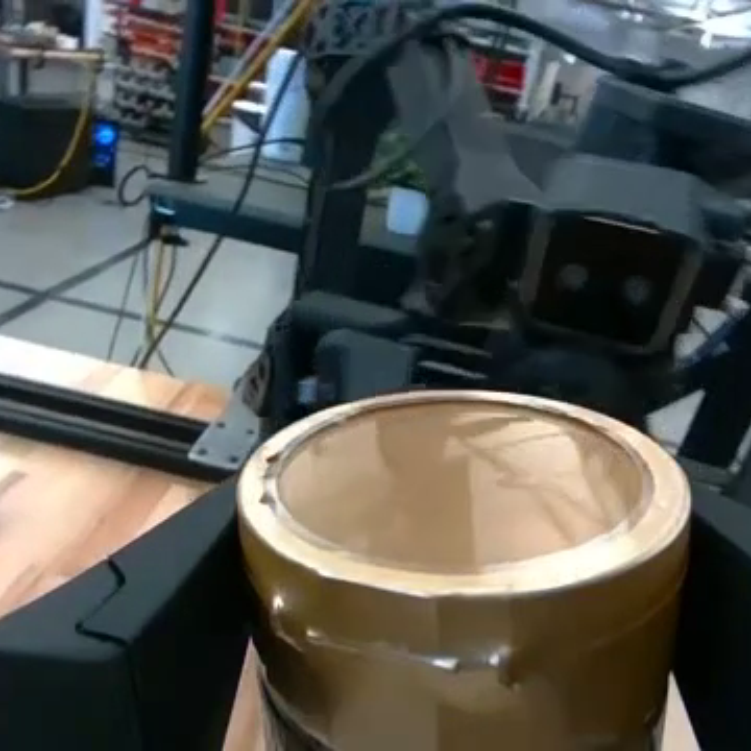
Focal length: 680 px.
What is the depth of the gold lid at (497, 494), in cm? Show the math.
Actual span ≈ 5.6 cm
Edge pixels: (240, 494), (687, 494)
Apparent span = 687 - 240 = 447 px
Depth = focal length * actual span / apparent span = 680 * 5.6 / 447 = 8.5 cm
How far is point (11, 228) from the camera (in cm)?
385.9
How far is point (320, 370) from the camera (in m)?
0.210
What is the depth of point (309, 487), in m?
0.091
